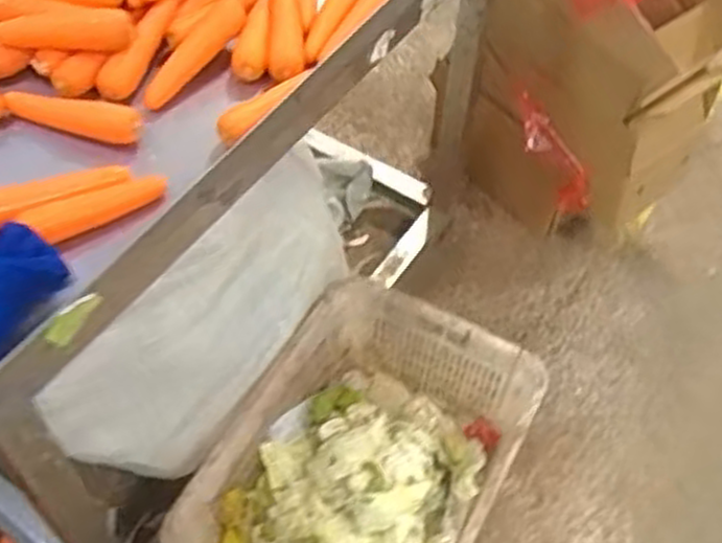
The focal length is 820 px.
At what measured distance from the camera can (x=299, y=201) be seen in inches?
64.11

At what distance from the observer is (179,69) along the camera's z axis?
1.064 metres

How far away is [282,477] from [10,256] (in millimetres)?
867

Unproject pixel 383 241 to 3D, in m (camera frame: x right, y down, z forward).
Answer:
(0.059, -0.078, 2.063)

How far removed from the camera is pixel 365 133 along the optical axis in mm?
2319

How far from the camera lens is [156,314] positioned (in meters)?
1.388

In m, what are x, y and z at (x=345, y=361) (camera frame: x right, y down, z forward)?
(-0.033, 0.191, 1.770)

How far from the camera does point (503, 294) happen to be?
199.8 cm

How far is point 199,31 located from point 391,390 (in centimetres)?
91.6

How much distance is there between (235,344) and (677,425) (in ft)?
3.240

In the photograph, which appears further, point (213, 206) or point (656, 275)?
point (656, 275)

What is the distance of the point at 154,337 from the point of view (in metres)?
1.390

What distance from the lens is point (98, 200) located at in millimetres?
910

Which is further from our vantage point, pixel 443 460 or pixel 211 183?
pixel 443 460

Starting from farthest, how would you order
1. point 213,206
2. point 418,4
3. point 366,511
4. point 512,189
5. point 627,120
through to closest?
1. point 512,189
2. point 627,120
3. point 366,511
4. point 418,4
5. point 213,206

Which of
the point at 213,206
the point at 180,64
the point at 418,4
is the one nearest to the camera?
the point at 213,206

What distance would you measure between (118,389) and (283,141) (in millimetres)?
596

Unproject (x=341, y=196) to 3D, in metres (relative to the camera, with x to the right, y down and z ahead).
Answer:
(-0.050, -0.193, 2.082)

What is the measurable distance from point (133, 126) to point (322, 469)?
786 mm

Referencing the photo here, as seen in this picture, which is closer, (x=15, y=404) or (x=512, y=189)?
(x=15, y=404)

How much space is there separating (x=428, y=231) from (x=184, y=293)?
2.483 ft

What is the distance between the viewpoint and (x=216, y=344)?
4.765ft

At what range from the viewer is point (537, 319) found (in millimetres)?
1964
